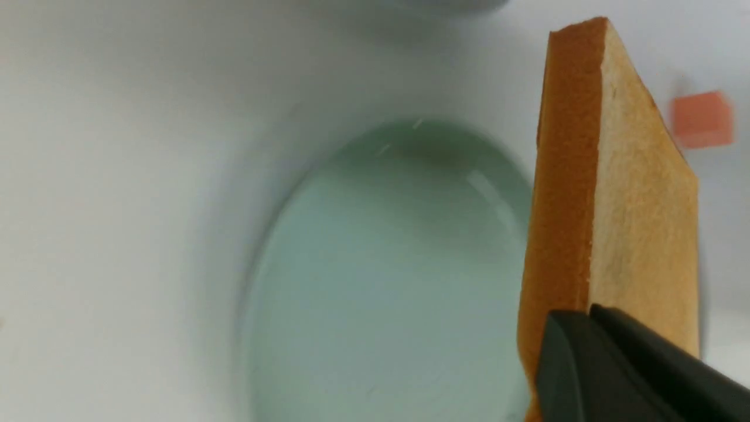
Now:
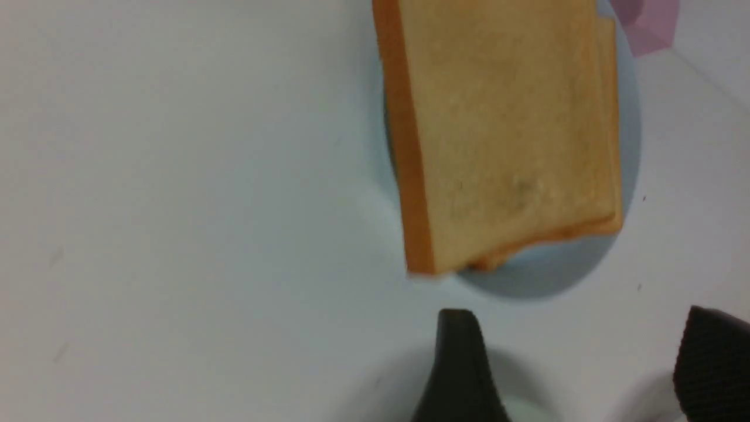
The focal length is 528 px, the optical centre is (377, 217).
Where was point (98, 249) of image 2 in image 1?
out of view
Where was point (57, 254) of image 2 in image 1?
out of view
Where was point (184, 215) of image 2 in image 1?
out of view
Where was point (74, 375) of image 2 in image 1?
out of view
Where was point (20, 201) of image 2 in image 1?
out of view
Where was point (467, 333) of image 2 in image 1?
on the gripper
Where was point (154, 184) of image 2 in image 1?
out of view
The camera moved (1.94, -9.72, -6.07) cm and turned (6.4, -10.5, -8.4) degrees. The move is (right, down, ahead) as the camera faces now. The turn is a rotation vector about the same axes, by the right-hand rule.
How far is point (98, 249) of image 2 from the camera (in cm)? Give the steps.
In image 1: out of view, so can't triangulate
Depth ≈ 19.9 cm
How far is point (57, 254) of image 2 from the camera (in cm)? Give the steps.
In image 1: out of view, so can't triangulate
Depth ≈ 19.2 cm
